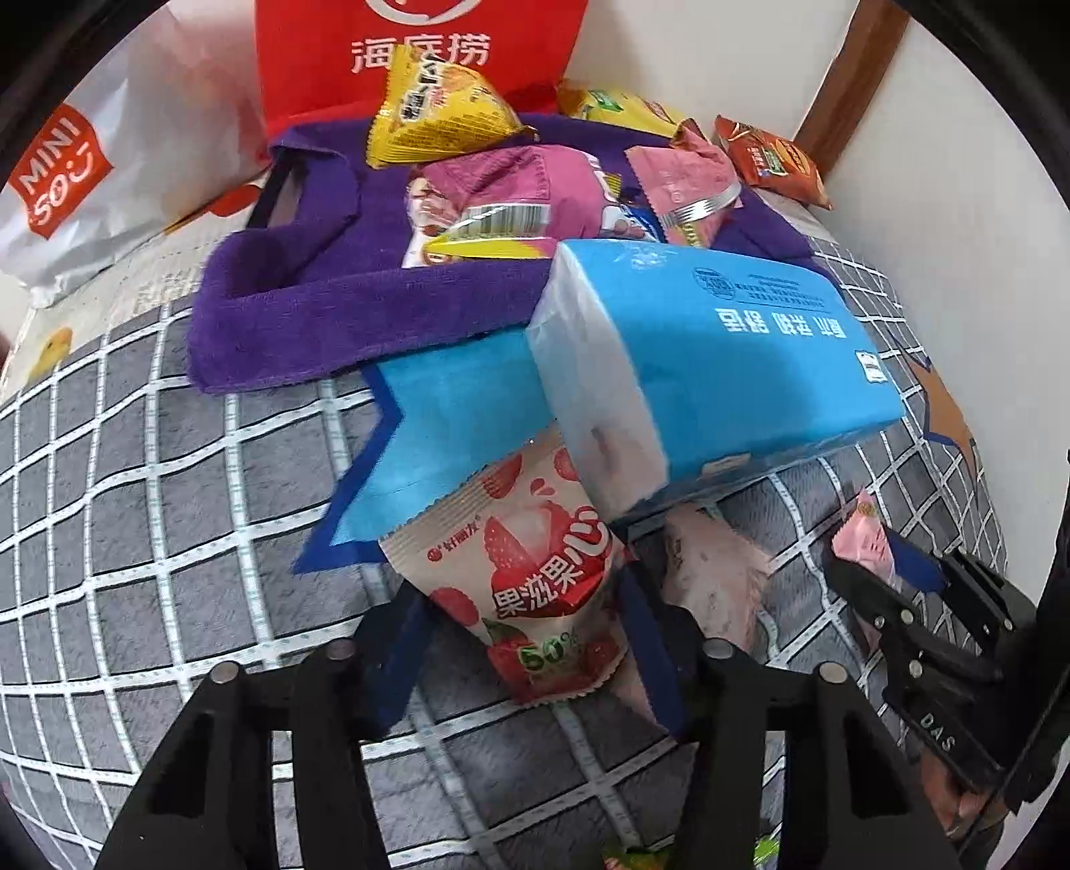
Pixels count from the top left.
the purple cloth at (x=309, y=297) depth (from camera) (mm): 115
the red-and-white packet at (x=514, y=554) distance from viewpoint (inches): 4.2
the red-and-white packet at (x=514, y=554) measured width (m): 0.048
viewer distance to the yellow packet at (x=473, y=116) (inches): 4.8
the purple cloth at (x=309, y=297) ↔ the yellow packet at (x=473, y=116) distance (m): 0.100
